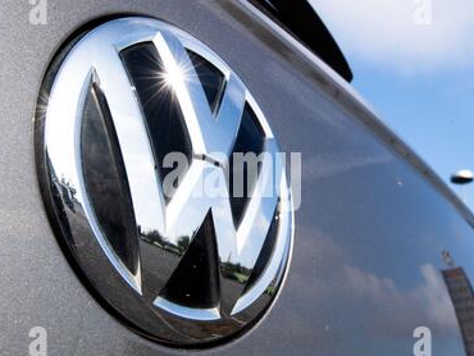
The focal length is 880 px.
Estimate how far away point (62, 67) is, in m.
0.284
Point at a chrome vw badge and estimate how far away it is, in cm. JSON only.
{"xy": [164, 182], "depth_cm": 29.0}
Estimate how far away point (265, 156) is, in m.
0.342
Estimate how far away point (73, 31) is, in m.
0.291
